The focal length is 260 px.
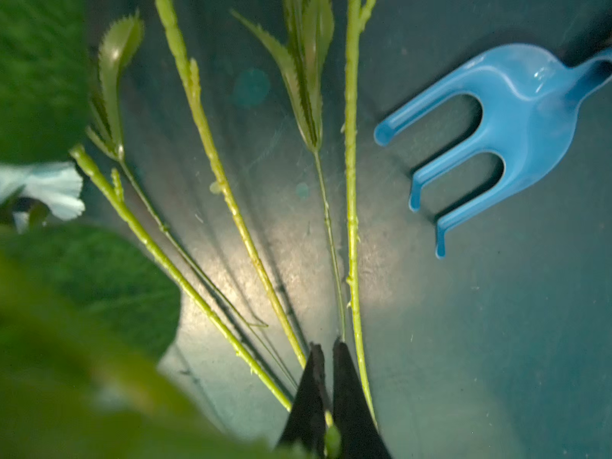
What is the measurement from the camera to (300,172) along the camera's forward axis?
5.51 inches

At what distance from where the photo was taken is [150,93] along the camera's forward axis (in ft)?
0.415

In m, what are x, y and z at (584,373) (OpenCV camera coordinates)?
(0.229, 0.111, 0.200)

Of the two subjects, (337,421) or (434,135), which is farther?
(434,135)

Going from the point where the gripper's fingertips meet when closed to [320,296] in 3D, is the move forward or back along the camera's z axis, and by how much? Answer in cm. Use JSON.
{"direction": "forward", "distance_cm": 7.4}

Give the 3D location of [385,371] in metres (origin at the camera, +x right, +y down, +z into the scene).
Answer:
(0.062, 0.102, 0.199)

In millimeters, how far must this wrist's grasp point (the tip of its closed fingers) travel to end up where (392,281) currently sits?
86

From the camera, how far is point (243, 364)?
0.644 ft

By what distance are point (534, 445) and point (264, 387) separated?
26.3 centimetres

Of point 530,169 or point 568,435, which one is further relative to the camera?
point 568,435

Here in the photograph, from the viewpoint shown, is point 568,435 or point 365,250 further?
point 568,435

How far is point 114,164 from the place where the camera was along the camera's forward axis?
13.9 centimetres

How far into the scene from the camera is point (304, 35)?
4.23 inches

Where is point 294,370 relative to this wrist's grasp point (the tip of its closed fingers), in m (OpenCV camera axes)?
(-0.015, 0.051, 0.101)

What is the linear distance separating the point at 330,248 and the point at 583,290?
18.1 centimetres

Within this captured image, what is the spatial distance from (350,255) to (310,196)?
0.140ft

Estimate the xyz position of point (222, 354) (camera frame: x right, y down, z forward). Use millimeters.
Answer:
(-59, 82, 192)

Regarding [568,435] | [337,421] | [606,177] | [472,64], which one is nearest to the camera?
[337,421]

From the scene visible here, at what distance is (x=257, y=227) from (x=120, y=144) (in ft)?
0.247

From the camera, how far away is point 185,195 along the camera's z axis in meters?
0.147

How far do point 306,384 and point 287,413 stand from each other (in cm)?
16.7

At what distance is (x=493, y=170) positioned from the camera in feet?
0.442

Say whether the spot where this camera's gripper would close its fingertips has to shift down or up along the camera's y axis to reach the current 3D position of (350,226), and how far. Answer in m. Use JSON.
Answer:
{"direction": "up", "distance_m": 0.049}

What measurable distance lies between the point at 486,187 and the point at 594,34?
0.260 feet

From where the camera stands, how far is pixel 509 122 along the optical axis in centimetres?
12.0

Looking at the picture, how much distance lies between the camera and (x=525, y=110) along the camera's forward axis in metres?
0.117

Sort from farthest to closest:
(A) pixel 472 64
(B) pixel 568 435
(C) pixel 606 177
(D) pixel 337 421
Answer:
(B) pixel 568 435 > (C) pixel 606 177 > (A) pixel 472 64 > (D) pixel 337 421
